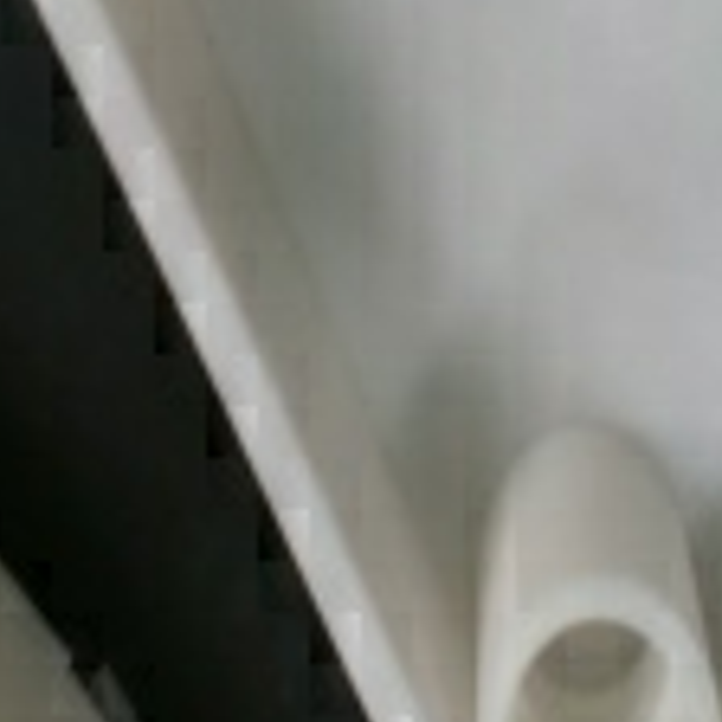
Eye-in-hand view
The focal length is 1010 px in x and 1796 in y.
I need to know which is nearer the camera, the point at (351, 699) or the point at (241, 22). Answer in a sentence.
Between the point at (241, 22) and the point at (351, 699), the nearer to the camera turns out to be the point at (241, 22).
Need to know the nearer one: the point at (538, 209) or the point at (106, 712). Answer in a sentence.
When the point at (538, 209) and the point at (106, 712) are compared by distance to the camera, the closer is the point at (538, 209).
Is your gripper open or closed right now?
I can't tell from this view.
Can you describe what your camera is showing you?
I see a blurry close-up of a pale surface with a raised, light-coloured edge running diagonally, a hollow rounded white piece at the lower right, and a dark area on the left.
Compute the depth difference, the equally white round corner socket near (609, 673) minus the point at (538, 29). Measure in mm. Roughly is fine. Answer in a sentence.
With the point at (538, 29) set to zero depth, the equally white round corner socket near (609, 673) sits at 22 millimeters.
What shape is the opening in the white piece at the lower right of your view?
Round.
